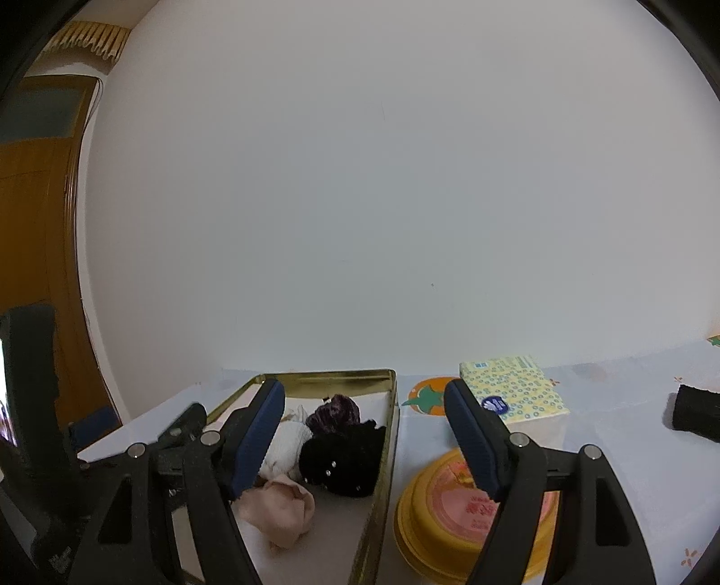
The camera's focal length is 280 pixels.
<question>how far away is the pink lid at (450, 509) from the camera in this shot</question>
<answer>~10.4 centimeters</answer>
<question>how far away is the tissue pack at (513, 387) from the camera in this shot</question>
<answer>~19.6 centimeters</answer>
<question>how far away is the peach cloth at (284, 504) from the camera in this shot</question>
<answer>~14.6 centimeters</answer>
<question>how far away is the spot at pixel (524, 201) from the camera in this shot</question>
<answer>~26.5 centimeters</answer>
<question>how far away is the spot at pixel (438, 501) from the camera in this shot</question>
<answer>~11.0 centimeters</answer>
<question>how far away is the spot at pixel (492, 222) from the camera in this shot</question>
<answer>~28.6 centimeters</answer>
